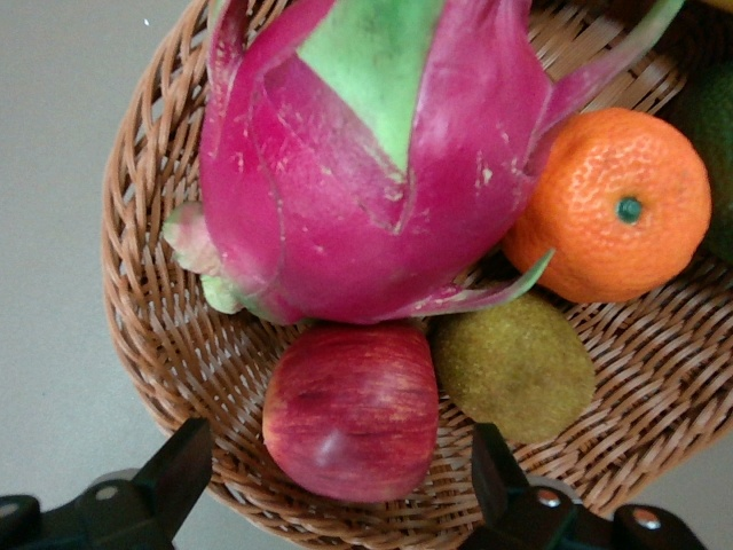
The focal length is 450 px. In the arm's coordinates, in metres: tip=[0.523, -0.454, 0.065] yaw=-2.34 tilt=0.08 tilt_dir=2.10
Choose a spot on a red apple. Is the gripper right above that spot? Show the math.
Red apple: at (349, 417)
Going straight down, the gripper lands at: (342, 447)
Gap right in the image ≈ 0.004 m
Gap up in the image ≈ 0.019 m
Image right, in the arm's axes = (cos(yaw), sin(yaw)) = (cos(-2.34), sin(-2.34)) = (-0.696, -0.718)
Image up, in the arm's axes = (-sin(yaw), cos(yaw)) = (0.718, -0.696)
Move = gap right · image right + gap up · image up = 0.004 · (-0.696, -0.718) + 0.019 · (0.718, -0.696) = (0.011, -0.016) m
New position = tip + move = (0.523, -0.454) + (0.011, -0.016) = (0.534, -0.470) m
Length of the move = √(0.011² + (-0.016)²) = 0.019 m
Lined up (within 0.02 m)? 0.019 < 0.02, so yes
